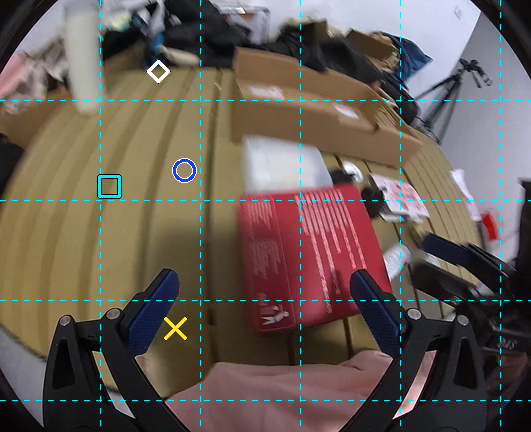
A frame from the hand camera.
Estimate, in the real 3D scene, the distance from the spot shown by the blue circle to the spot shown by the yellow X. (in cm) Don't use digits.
sixteen centimetres
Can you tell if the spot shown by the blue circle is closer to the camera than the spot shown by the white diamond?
yes
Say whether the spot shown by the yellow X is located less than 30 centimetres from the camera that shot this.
yes
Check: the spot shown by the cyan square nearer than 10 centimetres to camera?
no
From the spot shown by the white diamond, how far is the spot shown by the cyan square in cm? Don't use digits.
thirty-six centimetres
